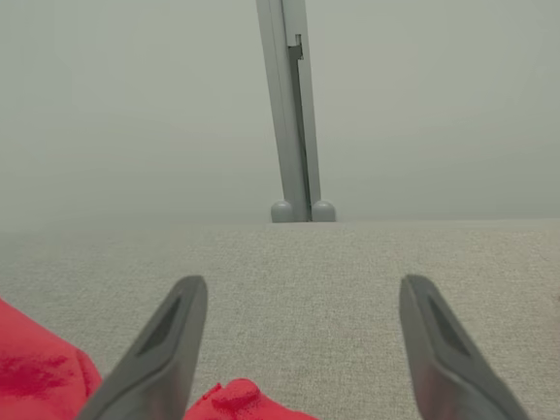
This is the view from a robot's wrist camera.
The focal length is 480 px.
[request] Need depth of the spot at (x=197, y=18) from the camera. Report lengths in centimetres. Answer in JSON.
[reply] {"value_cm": 72.8}
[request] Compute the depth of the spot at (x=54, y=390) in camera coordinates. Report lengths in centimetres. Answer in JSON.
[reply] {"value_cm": 23.7}
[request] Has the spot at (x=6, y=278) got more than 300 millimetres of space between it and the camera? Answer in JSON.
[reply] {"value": true}
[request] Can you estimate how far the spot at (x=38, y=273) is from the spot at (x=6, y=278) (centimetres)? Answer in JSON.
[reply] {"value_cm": 2.9}
